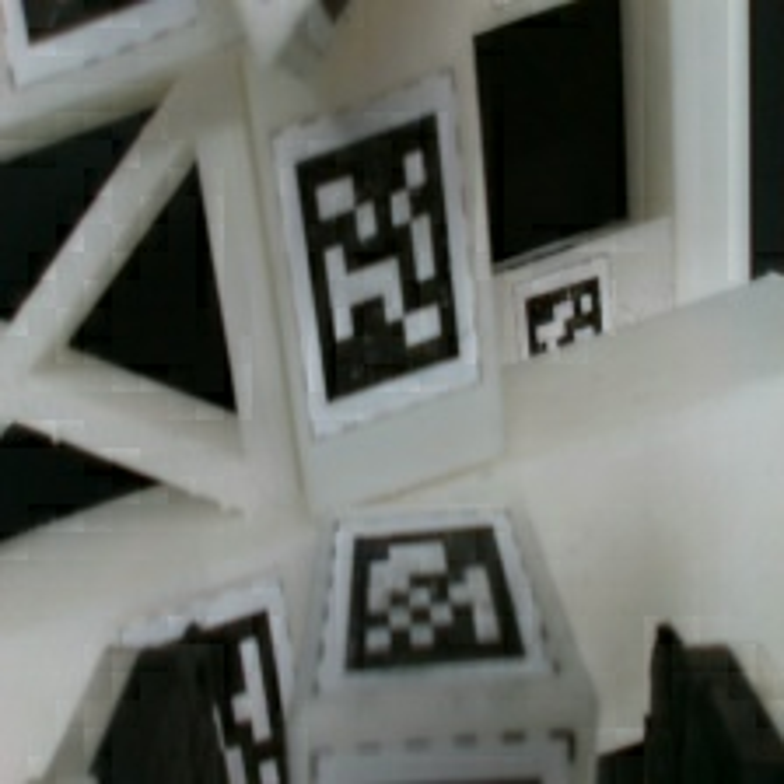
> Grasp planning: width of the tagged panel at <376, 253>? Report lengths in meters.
Looks like 0.028 meters.
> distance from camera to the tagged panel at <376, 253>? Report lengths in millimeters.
It's about 78 millimeters away.
